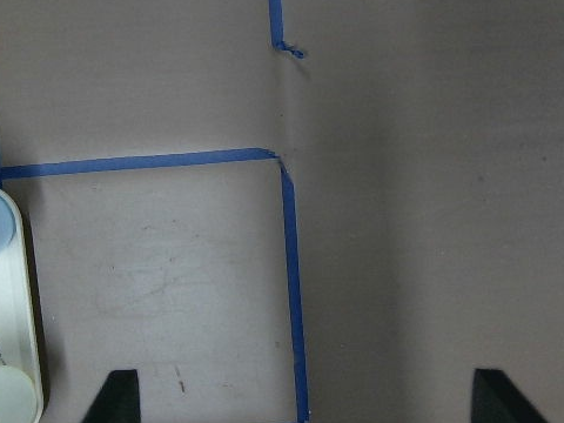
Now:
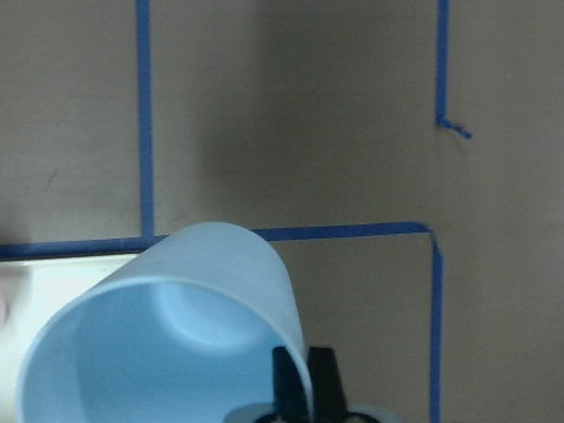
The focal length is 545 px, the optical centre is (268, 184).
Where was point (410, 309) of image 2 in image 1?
[261, 237]
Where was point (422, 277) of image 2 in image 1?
[271, 205]
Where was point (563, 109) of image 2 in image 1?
[417, 22]
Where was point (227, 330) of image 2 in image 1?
out of view
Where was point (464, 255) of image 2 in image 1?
[316, 181]
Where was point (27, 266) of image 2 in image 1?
out of view
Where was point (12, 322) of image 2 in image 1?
out of view
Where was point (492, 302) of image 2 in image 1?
[351, 229]
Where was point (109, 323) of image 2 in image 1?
out of view
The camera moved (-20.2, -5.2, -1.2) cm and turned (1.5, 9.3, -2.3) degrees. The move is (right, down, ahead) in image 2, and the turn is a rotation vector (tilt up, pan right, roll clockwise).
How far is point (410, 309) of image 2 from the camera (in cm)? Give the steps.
In image 1: (261, 237)
Lens distortion: small
Without the rotation = (261, 237) rotated by (-1.5, -9.3, 2.3) degrees = (169, 250)
Disparity in x = 169 - 410 = -241 px
Pixels from centre = 169 - 268 = -99 px
Depth = (focal length * move right - pixels from centre * move ahead) / disparity = (545 * (-20.2) - (-99) * (-1.2)) / (-241) = (-11009 - 118.8) / (-241) = -11127.8 / (-241) = 46.2 cm
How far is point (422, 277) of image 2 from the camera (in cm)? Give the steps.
In image 1: (271, 205)
Lens distortion: small
Without the rotation = (271, 205) rotated by (-1.5, -9.3, 2.3) degrees = (181, 218)
Disparity in x = 181 - 422 = -241 px
Pixels from centre = 181 - 268 = -87 px
Depth = (focal length * move right - pixels from centre * move ahead) / disparity = (545 * (-20.2) - (-87) * (-1.2)) / (-241) = (-11009 - 104.4) / (-241) = -11113.4 / (-241) = 46.1 cm
